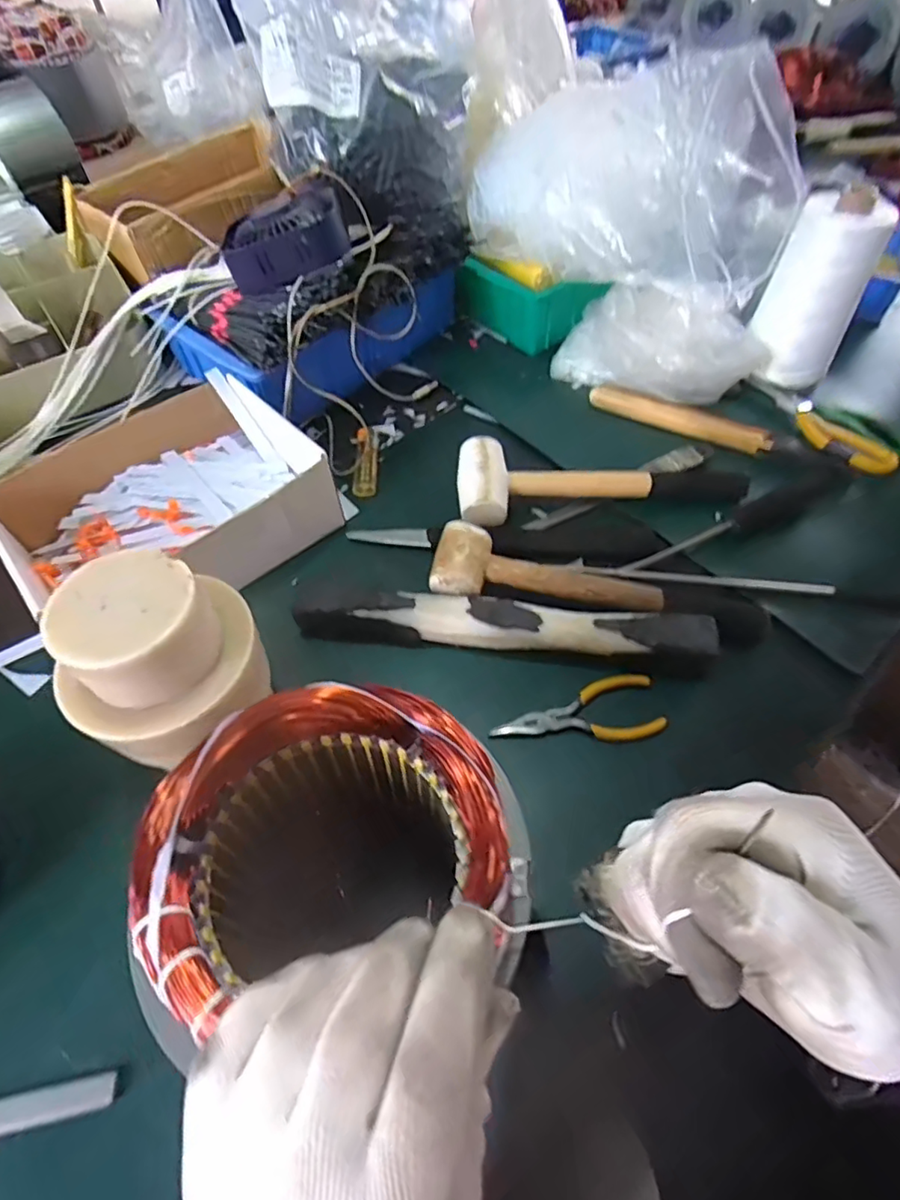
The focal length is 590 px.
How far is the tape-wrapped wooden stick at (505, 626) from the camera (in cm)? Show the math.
Edge pixels: (293, 609), (720, 645)
Actual span parallel to the image plane ≈ 32.9 cm
Apparent span = √((720 − 293)² + (645 − 609)²) = 429 px
Distance = focal length × actual span ÷ apparent span = 590 × 32.9 ÷ 429 = 45.2 cm
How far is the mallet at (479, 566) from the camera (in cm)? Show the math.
Edge pixels: (432, 557), (662, 590)
Actual span parallel to the image plane ≈ 18.7 cm
Apparent span = √((662 − 432)² + (590 − 557)²) = 232 px
Distance = focal length × actual span ÷ apparent span = 590 × 18.7 ÷ 232 = 47.6 cm
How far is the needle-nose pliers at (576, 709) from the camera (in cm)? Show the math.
Edge pixels: (502, 725), (649, 687)
Actual span parallel to the image plane ≈ 11.0 cm
Apparent span = √((649 − 502)² + (725 − 687)²) = 152 px
Distance = focal length × actual span ÷ apparent span = 590 × 11.0 ÷ 152 = 42.7 cm
